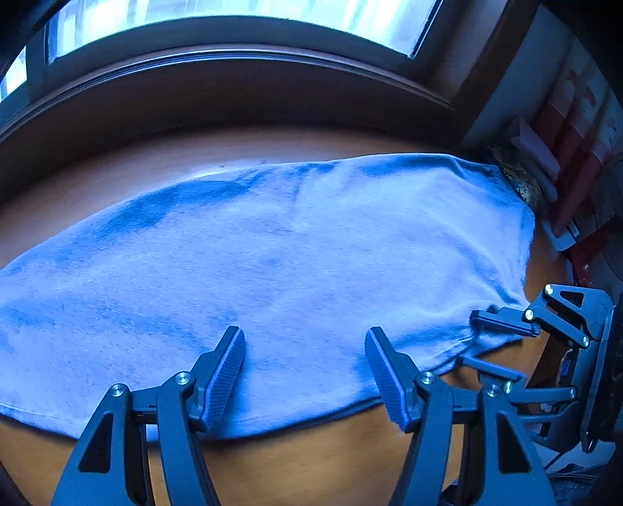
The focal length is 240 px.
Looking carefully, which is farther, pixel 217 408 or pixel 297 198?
pixel 297 198

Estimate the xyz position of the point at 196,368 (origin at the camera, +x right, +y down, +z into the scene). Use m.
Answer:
(-0.044, 0.041, 0.081)

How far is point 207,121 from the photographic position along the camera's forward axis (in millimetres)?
218

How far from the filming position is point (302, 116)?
0.840 feet

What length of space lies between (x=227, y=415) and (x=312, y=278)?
0.097 metres

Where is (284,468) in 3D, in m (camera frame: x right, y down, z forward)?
(-0.012, 0.111, 0.095)

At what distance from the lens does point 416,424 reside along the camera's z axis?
6.0 centimetres

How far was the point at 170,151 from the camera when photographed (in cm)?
19.1

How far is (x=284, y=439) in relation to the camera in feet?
0.343

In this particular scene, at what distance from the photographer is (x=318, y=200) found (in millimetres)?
186

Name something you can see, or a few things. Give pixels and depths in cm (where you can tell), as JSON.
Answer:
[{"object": "window", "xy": [234, 15]}, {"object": "wooden table", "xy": [312, 464], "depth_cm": 9.9}, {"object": "blue garment", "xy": [295, 264], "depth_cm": 15.4}]

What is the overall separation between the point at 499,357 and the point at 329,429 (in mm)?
177

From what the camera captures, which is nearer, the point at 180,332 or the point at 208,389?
the point at 208,389

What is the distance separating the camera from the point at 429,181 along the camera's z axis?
248 millimetres

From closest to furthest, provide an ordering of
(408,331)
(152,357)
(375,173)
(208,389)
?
1. (208,389)
2. (152,357)
3. (408,331)
4. (375,173)

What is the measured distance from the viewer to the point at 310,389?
118 millimetres

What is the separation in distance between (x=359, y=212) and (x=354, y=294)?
0.074 meters
